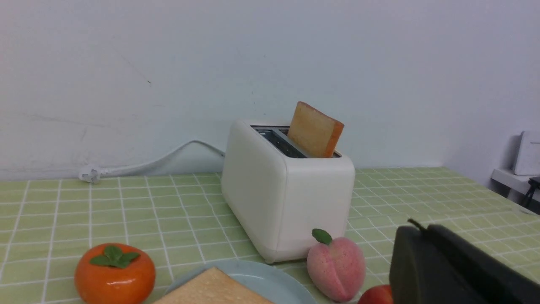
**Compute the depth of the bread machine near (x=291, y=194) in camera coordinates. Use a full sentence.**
In this image, the depth of the bread machine near (x=291, y=194) is roughly 499 millimeters.

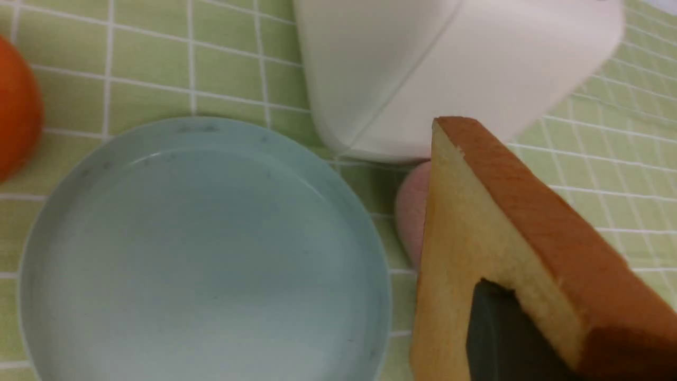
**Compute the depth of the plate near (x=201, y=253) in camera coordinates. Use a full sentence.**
In this image, the depth of the plate near (x=201, y=253) is roughly 271 millimeters.

